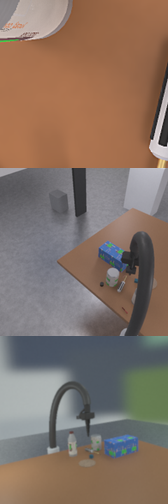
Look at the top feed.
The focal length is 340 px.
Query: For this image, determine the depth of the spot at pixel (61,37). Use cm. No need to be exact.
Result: The depth is 25 centimeters.
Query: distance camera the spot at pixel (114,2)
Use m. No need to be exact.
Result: 0.24 meters.
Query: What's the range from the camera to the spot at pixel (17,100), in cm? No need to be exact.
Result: The spot at pixel (17,100) sits about 26 centimeters away.
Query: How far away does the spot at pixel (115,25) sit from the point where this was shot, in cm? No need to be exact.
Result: I'd estimate 24 centimeters.
